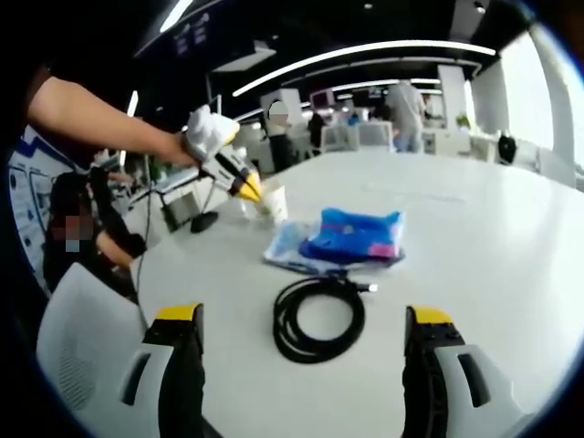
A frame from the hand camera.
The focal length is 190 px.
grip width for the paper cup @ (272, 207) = 6.1 centimeters
